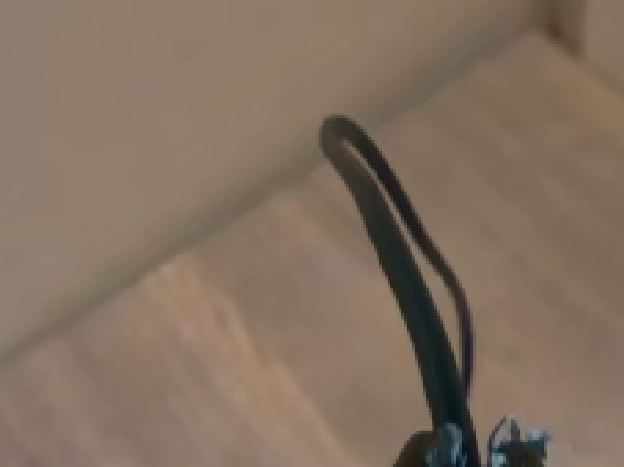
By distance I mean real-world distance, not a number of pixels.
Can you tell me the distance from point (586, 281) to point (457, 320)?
105 millimetres

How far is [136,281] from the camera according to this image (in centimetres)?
73.5

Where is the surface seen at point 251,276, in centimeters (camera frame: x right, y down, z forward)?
(-4.3, 3.2, 72.0)

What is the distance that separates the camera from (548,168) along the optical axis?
0.733 m

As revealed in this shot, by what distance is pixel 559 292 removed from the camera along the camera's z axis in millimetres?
666

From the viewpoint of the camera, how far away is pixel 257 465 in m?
0.634

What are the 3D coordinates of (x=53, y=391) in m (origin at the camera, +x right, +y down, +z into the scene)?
(-0.179, 0.111, 0.693)

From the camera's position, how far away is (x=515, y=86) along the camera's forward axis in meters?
0.792

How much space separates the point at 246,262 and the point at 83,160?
155 millimetres

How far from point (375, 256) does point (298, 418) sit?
141 millimetres

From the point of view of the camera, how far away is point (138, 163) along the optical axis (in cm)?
66.6

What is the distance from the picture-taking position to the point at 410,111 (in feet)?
2.602

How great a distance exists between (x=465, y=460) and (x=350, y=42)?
0.650 metres

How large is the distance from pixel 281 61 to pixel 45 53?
7.12 inches

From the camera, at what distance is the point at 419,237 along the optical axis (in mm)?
713

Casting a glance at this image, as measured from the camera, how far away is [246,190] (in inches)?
29.85

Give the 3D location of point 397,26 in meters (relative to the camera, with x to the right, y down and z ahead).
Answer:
(0.071, -0.172, 0.732)

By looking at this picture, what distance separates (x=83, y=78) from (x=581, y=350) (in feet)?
1.265
